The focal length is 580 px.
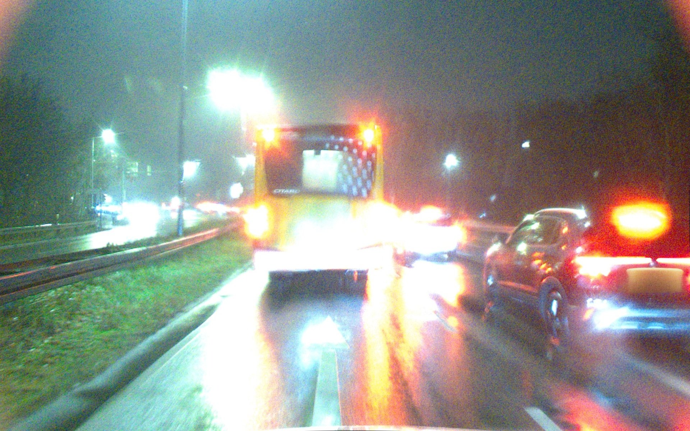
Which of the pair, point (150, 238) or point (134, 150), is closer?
point (150, 238)

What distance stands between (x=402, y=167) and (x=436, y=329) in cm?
5144

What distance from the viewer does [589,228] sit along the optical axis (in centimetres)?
631

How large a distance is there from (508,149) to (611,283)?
44403 millimetres

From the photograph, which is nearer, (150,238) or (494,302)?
(494,302)

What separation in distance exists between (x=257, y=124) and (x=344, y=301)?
3445 millimetres

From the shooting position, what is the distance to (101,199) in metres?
52.3

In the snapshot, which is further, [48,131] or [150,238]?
[48,131]

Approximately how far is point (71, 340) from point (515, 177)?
45486 millimetres

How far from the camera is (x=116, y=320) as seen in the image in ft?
25.4

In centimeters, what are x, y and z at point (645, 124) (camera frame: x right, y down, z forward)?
(1131, -322, 2226)

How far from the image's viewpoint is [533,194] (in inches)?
1396

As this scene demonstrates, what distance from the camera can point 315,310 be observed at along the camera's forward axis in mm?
10718

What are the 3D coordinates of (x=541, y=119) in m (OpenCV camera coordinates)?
(15.54, -7.21, 47.21)

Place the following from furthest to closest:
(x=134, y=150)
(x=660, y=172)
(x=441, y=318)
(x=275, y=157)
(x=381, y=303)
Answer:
(x=134, y=150)
(x=660, y=172)
(x=275, y=157)
(x=381, y=303)
(x=441, y=318)

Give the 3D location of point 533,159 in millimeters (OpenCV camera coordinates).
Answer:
(15338, -4237, 48741)

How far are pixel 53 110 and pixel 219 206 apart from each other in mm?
32199

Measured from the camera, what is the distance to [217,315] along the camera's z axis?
8.59 metres

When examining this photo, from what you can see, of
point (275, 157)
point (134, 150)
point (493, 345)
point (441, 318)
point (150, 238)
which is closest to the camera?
point (493, 345)

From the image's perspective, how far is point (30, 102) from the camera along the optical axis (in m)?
42.9

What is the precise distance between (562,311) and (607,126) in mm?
19938

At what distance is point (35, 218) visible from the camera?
3699 centimetres

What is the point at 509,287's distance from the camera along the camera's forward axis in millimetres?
8845
